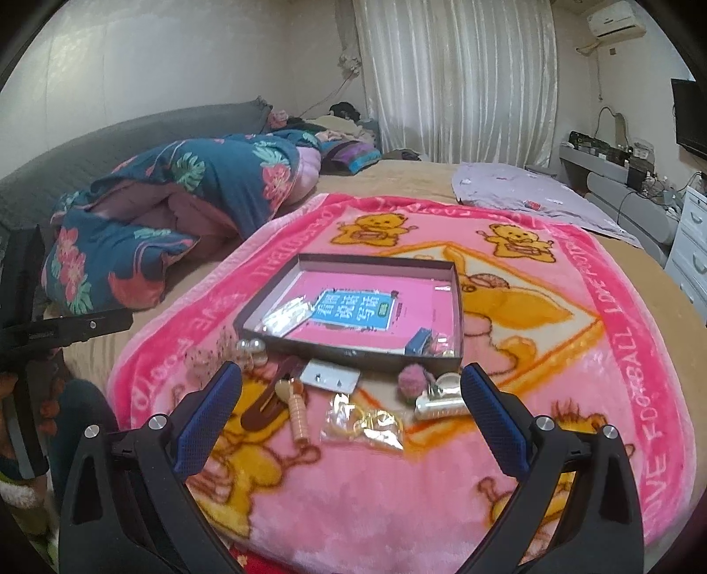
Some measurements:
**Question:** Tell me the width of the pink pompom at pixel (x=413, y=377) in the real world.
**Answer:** 3.7 cm

